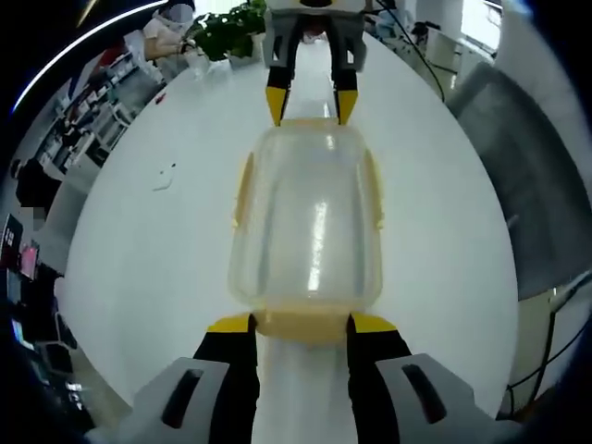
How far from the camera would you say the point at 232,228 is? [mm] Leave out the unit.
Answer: 238
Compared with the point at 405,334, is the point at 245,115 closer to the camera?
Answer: No
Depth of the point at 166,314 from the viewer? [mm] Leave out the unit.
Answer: 197
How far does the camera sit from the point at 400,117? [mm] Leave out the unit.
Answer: 290
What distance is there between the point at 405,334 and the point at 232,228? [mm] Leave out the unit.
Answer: 237
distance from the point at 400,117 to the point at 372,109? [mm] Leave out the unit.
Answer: 55
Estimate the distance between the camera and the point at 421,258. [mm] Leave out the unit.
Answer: 188
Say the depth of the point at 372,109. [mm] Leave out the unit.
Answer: 308
